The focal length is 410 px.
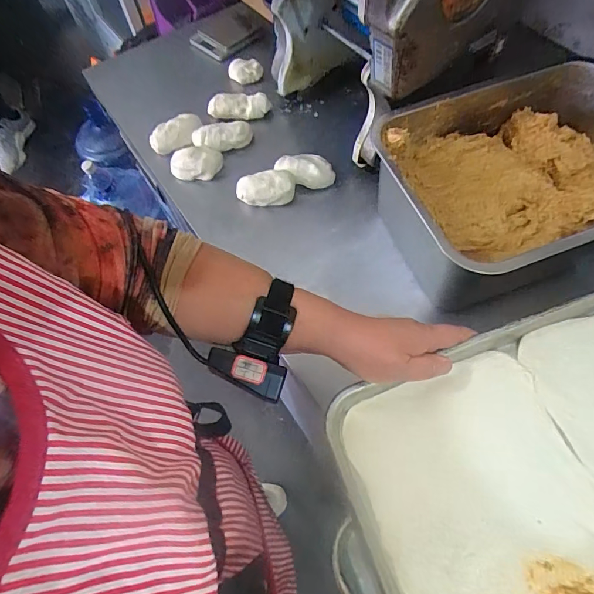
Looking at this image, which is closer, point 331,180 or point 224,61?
point 331,180

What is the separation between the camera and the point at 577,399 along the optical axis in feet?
1.216

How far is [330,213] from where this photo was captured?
663mm

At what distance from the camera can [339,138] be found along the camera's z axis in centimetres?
77.6

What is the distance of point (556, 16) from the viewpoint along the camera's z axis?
77.7cm

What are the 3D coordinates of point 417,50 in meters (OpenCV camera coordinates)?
(0.142, -0.291, 0.486)

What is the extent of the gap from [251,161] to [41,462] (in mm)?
642

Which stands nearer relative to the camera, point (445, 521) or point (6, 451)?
point (6, 451)

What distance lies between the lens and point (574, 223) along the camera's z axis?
48.9 cm

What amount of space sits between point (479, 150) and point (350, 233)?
0.700ft

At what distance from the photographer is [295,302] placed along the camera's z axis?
0.361m

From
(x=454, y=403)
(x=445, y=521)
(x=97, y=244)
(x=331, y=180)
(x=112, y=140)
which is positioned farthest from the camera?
(x=112, y=140)

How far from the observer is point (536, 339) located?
0.394 meters

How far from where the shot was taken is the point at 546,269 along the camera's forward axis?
56.6 cm

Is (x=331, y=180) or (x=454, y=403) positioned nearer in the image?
(x=454, y=403)

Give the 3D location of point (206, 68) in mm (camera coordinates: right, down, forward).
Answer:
(-191, -479, 867)

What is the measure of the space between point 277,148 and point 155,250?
491 mm

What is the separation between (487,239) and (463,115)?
0.187m

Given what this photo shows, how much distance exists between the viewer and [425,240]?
58.3 centimetres

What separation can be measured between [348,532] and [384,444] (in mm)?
82

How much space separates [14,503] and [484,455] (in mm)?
340

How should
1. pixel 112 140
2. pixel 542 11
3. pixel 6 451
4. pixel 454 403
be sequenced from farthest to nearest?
pixel 112 140
pixel 542 11
pixel 454 403
pixel 6 451

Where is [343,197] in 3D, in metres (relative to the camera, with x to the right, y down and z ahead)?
(0.075, -0.159, 0.661)
